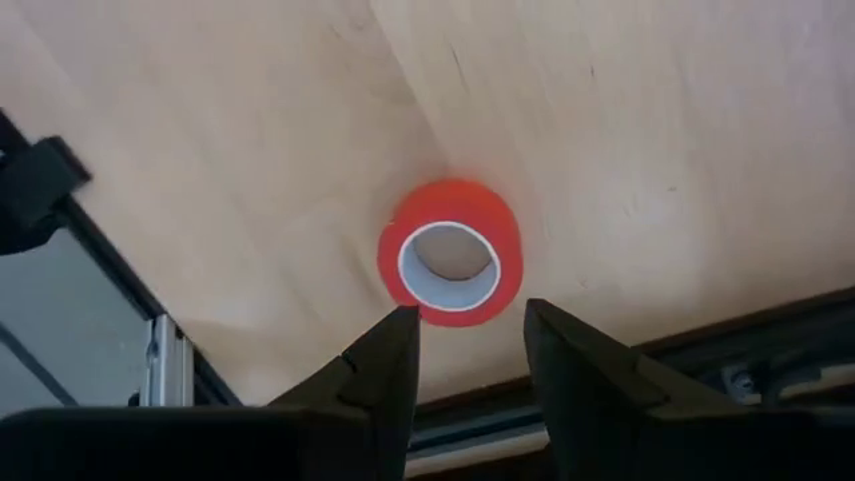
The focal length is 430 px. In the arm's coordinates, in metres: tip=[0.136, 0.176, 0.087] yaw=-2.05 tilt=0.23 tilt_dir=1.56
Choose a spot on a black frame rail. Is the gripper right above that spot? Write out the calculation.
Black frame rail: pixel (802, 340)
Going straight down, the gripper lands at: (488, 222)
Offset right in the image ~ 0.125 m
Offset up in the image ~ -0.042 m
Image right, in the arm's axes = (cos(yaw), sin(yaw)) = (cos(-2.05), sin(-2.05)) = (-0.461, -0.887)
Image up, in the arm's axes = (-sin(yaw), cos(yaw)) = (0.887, -0.461)
Move = offset right * image right + offset up * image up = 0.125 * (-0.461, -0.887) + (-0.042) * (0.887, -0.461) = (-0.095, -0.092) m
New position = tip + move = (0.136, 0.176) + (-0.095, -0.092) = (0.041, 0.084) m
Length of the move = sqrt((-0.095)**2 + (-0.092)**2) = 0.132 m
Lined up (within 0.02 m)? 0.132 >= 0.02, so no
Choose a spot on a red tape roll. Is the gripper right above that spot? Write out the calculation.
Red tape roll: pixel (454, 254)
Going straight down, the gripper lands at: (488, 222)
Offset right in the image ~ -0.014 m
Offset up in the image ~ -0.024 m
Image right, in the arm's axes = (cos(yaw), sin(yaw)) = (cos(-2.05), sin(-2.05)) = (-0.461, -0.887)
Image up, in the arm's axes = (-sin(yaw), cos(yaw)) = (0.887, -0.461)
Move = offset right * image right + offset up * image up = -0.014 * (-0.461, -0.887) + (-0.024) * (0.887, -0.461) = (-0.015, 0.023) m
New position = tip + move = (0.136, 0.176) + (-0.015, 0.023) = (0.121, 0.199) m
Length of the move = sqrt((-0.015)**2 + 0.023**2) = 0.027 m
Lined up (within 0.02 m)? 0.027 >= 0.02, so no
